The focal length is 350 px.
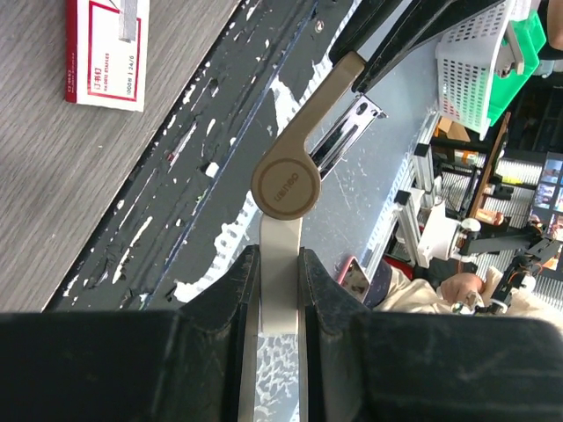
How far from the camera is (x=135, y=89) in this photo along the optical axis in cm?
18.8

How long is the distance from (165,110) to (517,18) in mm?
714

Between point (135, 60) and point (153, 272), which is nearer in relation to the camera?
point (135, 60)

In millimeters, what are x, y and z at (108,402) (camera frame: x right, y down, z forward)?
(-16, 18, 32)

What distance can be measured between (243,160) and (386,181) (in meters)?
0.386

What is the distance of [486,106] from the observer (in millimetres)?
650

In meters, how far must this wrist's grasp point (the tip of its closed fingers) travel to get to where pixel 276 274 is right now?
0.017

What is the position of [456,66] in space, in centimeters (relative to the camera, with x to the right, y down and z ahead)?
(32.1, -26.9, 63.0)

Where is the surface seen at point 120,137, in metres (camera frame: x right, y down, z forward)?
(-0.096, -0.045, 0.205)

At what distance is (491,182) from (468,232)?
7.392ft

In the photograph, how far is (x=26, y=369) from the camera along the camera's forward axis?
0.031 m

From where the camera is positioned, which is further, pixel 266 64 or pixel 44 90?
pixel 266 64

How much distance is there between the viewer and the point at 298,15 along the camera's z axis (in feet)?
0.996

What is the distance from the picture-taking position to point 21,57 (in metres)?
0.157

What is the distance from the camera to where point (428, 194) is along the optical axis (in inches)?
34.70

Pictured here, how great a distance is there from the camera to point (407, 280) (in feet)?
3.537

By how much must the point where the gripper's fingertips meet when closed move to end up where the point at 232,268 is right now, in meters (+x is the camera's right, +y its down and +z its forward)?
(-0.014, 0.001, -0.037)

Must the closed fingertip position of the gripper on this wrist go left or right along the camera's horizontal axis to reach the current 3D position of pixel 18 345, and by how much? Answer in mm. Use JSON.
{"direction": "left", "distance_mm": 23}

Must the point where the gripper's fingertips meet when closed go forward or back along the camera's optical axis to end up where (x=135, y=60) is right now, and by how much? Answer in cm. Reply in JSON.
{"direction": "forward", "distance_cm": 3.4}

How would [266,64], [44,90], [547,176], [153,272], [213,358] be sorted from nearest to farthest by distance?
[213,358] → [44,90] → [153,272] → [266,64] → [547,176]

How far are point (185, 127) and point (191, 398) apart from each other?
0.216m

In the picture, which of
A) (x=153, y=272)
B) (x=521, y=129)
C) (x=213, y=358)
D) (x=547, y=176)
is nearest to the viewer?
(x=213, y=358)

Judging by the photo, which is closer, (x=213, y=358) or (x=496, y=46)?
(x=213, y=358)

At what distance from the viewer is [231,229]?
306 millimetres

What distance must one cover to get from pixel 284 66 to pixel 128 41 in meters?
0.157

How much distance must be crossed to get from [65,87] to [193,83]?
83 mm

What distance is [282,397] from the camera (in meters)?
0.502
